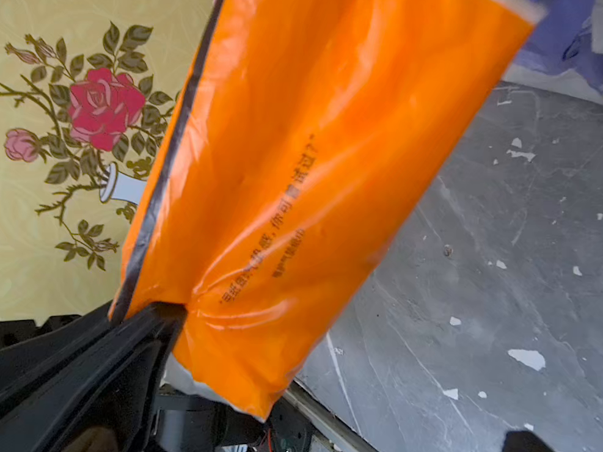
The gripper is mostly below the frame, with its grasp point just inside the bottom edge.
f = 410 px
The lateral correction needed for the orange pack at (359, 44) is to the right.
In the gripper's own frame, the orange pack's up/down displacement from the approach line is 3.1 inches up.
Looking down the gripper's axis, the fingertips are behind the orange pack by 1.8 inches.
